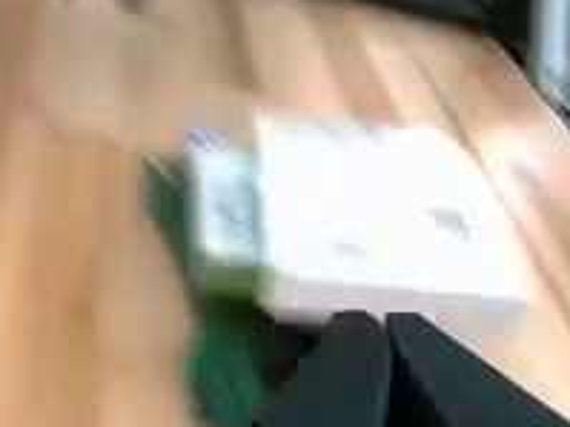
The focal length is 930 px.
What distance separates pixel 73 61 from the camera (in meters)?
0.507

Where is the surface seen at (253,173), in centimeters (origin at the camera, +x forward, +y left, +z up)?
(36.7, 1.2, 1.6)

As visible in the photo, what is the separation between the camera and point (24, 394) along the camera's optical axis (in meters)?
0.293

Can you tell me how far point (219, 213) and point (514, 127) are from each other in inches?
13.67

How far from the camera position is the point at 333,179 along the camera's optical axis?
338 mm

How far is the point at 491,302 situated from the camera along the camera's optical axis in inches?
11.42

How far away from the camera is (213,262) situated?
0.316 meters

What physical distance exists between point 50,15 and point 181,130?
0.137 m

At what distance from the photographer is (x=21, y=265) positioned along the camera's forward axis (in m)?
0.346

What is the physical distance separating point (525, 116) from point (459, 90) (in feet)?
0.164

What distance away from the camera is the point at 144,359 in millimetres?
322

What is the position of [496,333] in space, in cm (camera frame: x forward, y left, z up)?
(29.9, -6.8, -3.9)

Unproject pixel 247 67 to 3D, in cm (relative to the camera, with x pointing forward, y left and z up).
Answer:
(57.3, 2.3, 9.0)

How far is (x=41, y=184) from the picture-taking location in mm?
396

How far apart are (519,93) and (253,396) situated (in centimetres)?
46.0

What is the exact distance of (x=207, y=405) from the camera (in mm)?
304
